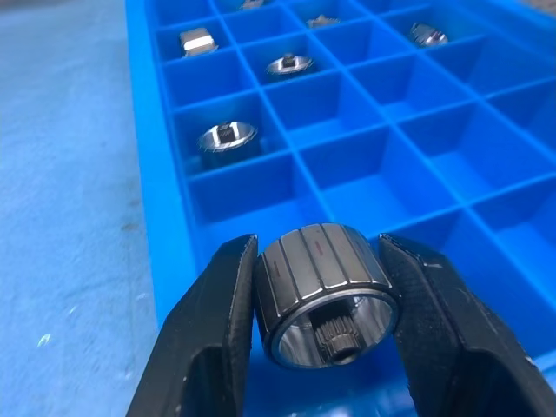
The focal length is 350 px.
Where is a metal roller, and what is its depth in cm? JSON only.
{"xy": [326, 293], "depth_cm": 7.6}
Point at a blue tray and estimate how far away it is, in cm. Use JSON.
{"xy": [153, 188], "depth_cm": 12.2}
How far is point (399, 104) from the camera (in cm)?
21.8
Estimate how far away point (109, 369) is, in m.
0.133
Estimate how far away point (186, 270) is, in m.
0.094
